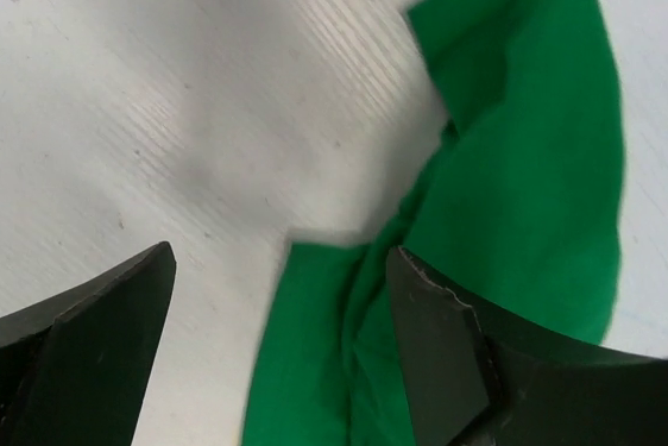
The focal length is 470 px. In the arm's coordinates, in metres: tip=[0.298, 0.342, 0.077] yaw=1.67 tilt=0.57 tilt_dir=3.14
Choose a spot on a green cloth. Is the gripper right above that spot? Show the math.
Green cloth: at (510, 209)
Spot straight below the gripper: (276, 202)
Error right in the image ~ 0.075 m
Error up in the image ~ 0.016 m
Image right, in the arm's axes = (cos(yaw), sin(yaw)) = (cos(1.67), sin(1.67)) = (-0.099, 0.995)
Image up, in the arm's axes = (-sin(yaw), cos(yaw)) = (-0.995, -0.099)
Move = error right * image right + error up * image up = 0.075 * (-0.099, 0.995) + 0.016 * (-0.995, -0.099) = (-0.023, 0.073) m
Target = tip + move = (0.298, 0.342) + (-0.023, 0.073) = (0.275, 0.415) m
Distance to move = sqrt((-0.023)**2 + 0.073**2) = 0.077 m
Lined up (within 0.02 m)? 0.077 >= 0.02, so no
